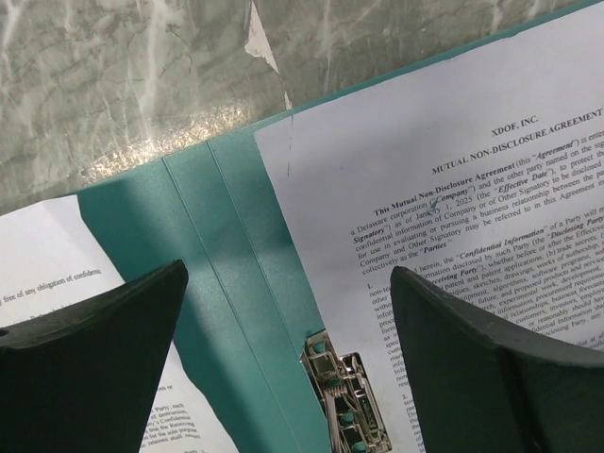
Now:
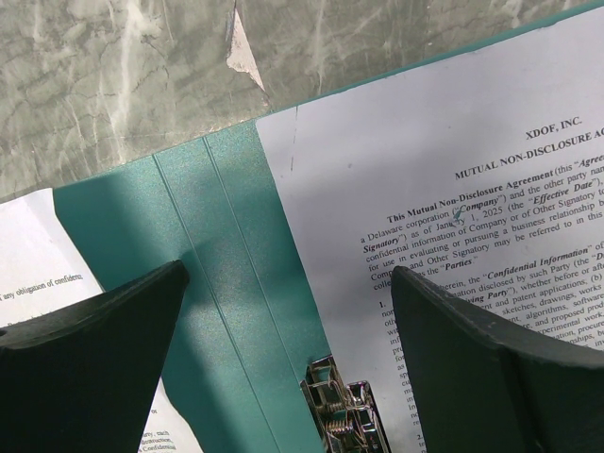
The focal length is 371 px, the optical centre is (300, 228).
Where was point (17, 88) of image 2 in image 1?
[50, 75]
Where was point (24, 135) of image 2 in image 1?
[57, 119]
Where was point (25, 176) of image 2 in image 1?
[58, 158]
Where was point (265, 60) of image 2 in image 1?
[279, 47]
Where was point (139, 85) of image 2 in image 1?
[164, 71]
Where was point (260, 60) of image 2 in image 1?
[274, 47]
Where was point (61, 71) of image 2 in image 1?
[92, 59]
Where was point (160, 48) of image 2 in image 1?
[184, 36]
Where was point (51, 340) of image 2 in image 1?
on the gripper
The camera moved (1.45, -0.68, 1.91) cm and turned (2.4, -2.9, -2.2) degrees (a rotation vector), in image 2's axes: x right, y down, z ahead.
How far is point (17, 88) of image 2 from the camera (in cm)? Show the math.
Match in image 1: (50, 75)
Lens distortion: small
With the camera's turn undone = (50, 75) rotated by (-2.4, 2.9, 2.2) degrees = (86, 89)
Parallax in x = 86 - 17 = 69 px
Pixels from centre = 86 - 300 = -214 px
Depth = (focal length * move right - pixels from centre * move ahead) / parallax = (371 * 1.45 - (-214) * 1.91) / 69 = (537.95 - (-408.74)) / 69 = 946.69 / 69 = 13.7 cm
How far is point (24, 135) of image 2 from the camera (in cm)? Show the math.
Match in image 1: (57, 119)
Lens distortion: small
With the camera's turn undone = (57, 119) rotated by (-2.4, 2.9, 2.2) degrees = (89, 130)
Parallax in x = 89 - 24 = 65 px
Pixels from centre = 89 - 300 = -211 px
Depth = (focal length * move right - pixels from centre * move ahead) / parallax = (371 * 1.45 - (-211) * 1.91) / 65 = (537.95 - (-403.01)) / 65 = 940.96 / 65 = 14.5 cm
